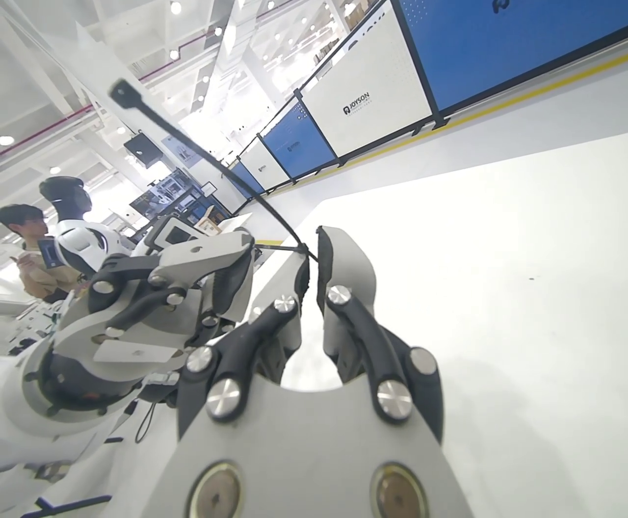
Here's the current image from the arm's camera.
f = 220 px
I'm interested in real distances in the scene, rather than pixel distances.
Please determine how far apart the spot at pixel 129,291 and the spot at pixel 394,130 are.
Roughly 286.9 cm
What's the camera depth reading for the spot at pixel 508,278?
Roughly 22.2 cm
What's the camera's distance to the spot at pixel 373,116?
Roughly 249.7 cm
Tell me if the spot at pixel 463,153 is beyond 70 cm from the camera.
Yes
